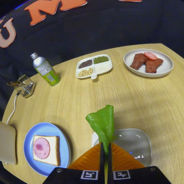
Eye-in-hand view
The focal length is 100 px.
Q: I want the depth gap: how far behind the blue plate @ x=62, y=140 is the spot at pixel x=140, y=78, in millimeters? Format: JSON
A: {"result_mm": 73}
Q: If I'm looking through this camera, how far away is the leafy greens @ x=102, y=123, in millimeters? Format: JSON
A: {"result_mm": 153}
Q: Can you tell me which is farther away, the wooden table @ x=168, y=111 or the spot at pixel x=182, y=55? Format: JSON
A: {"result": "spot at pixel x=182, y=55"}
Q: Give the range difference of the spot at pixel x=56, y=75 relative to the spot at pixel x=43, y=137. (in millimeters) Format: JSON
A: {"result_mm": 201}
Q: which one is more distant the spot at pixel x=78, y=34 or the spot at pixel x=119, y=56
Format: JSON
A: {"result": "spot at pixel x=78, y=34"}
